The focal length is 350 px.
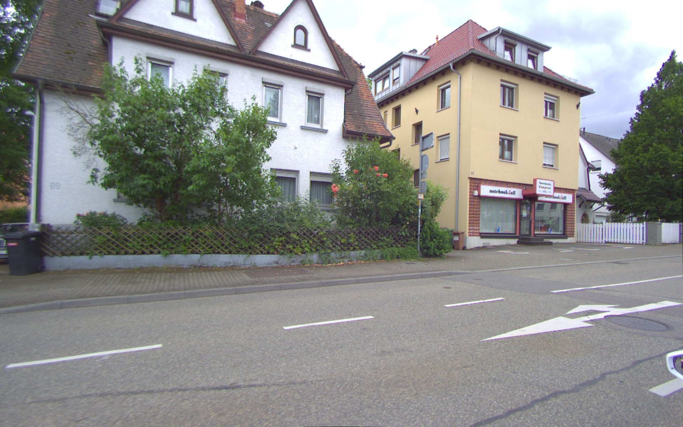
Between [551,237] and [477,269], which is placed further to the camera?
[551,237]

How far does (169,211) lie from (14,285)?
11.6ft

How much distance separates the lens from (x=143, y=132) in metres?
8.10

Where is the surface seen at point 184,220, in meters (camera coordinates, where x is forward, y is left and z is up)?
(10.27, 4.69, -0.12)

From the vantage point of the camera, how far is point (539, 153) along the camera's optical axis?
797 inches

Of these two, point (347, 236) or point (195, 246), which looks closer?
point (195, 246)

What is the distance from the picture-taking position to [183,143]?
8697mm

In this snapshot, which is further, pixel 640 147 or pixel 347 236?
pixel 640 147

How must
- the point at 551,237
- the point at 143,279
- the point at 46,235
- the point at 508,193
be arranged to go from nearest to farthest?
the point at 143,279 → the point at 46,235 → the point at 508,193 → the point at 551,237

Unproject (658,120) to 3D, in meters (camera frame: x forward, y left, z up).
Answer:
(24.72, -22.20, 6.51)

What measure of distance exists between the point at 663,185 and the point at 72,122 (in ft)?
110

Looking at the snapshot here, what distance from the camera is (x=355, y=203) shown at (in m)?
12.3

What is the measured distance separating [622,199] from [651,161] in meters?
3.02

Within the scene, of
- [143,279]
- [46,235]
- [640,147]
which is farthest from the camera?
[640,147]

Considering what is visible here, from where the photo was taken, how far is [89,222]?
10.0 metres

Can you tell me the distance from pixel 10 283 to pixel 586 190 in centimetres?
3839

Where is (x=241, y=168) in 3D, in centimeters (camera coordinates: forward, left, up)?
(1021, 301, 133)

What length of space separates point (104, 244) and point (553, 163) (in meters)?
22.7

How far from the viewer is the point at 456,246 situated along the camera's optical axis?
1749 centimetres

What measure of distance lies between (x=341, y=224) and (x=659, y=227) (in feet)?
72.4

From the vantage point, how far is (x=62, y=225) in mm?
10207

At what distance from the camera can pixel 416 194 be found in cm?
1251

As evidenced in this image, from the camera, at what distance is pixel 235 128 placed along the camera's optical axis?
368 inches
